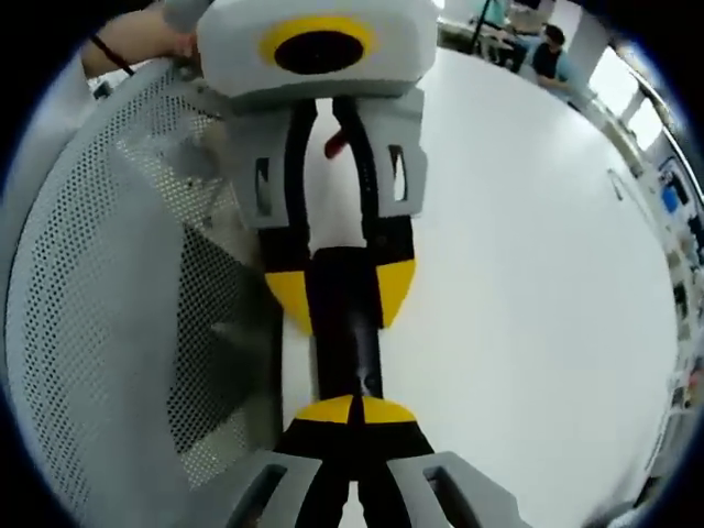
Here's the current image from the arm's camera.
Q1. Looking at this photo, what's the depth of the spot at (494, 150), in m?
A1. 0.203

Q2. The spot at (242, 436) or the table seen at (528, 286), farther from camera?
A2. table seen at (528, 286)

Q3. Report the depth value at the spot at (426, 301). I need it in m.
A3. 0.153

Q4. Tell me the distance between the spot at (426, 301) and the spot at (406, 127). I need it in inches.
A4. 4.4

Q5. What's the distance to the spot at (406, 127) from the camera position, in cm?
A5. 8.0

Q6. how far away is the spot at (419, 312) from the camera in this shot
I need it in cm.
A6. 15.1

